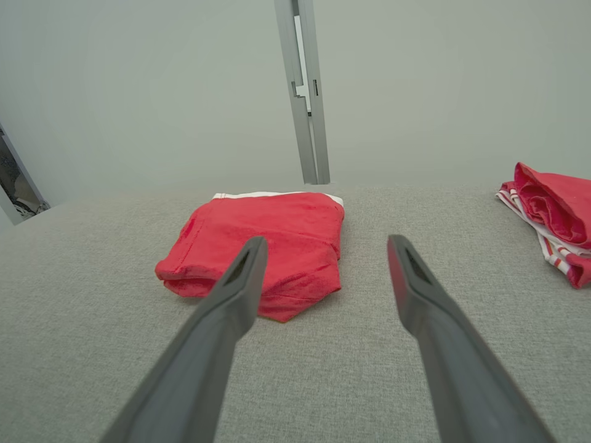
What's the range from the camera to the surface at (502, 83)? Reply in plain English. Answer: From the viewpoint of this photo, the surface at (502, 83) is 24.6 in away.
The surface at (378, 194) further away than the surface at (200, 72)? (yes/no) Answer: no
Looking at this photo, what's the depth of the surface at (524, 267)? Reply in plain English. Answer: The camera is separated from the surface at (524, 267) by 10.3 in.
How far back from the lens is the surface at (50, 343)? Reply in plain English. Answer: The range from the camera to the surface at (50, 343) is 11.3 in.
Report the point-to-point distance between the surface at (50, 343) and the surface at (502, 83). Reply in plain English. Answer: The distance from the surface at (50, 343) to the surface at (502, 83) is 33.9 in.
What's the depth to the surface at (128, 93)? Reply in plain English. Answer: Measured from the camera, the surface at (128, 93) is 33.7 in away.
